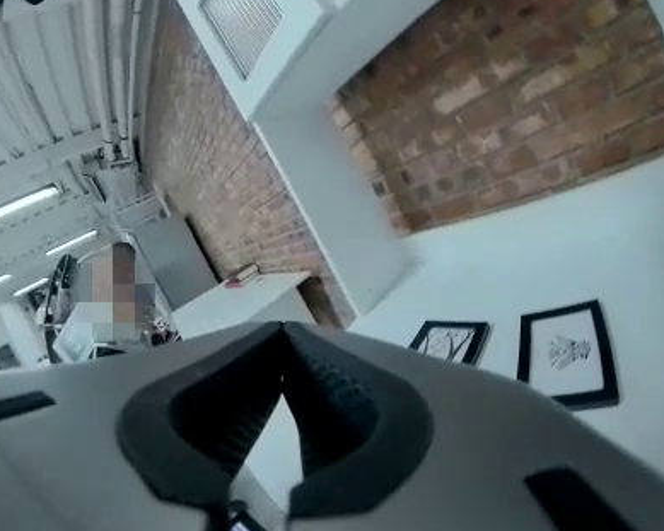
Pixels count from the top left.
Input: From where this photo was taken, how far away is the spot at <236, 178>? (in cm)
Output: Roughly 128.9 cm from the viewpoint.
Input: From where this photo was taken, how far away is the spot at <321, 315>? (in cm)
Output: Roughly 143.6 cm from the viewpoint.
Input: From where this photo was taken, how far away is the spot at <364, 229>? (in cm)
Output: Roughly 65.0 cm from the viewpoint.
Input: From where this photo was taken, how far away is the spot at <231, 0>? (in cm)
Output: Roughly 30.2 cm from the viewpoint.
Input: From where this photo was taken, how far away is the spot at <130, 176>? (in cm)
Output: Roughly 297.0 cm from the viewpoint.
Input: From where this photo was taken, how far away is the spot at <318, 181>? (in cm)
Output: Roughly 57.1 cm from the viewpoint.
